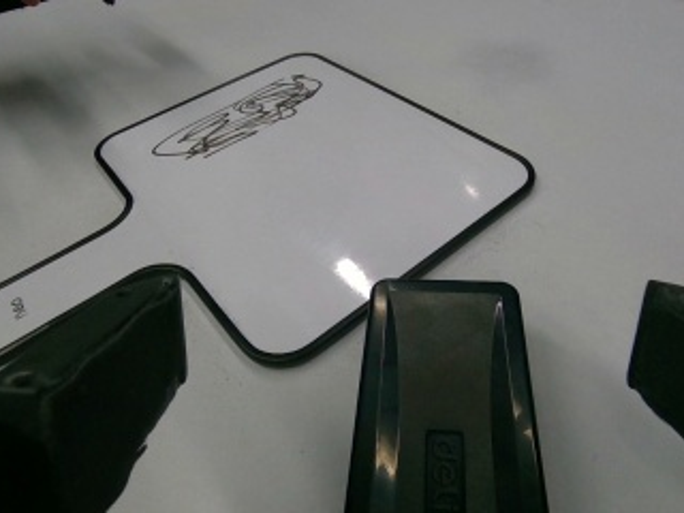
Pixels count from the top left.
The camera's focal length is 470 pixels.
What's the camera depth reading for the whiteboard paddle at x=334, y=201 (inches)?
8.8 inches
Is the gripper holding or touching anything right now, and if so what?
Nothing, the jaws are open
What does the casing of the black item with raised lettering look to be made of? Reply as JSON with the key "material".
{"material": "plastic"}
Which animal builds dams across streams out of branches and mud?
The beaver
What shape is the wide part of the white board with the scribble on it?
It's roughly a rectangle with rounded corners.
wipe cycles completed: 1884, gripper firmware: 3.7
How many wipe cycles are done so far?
1884 wipe cycles have been completed.
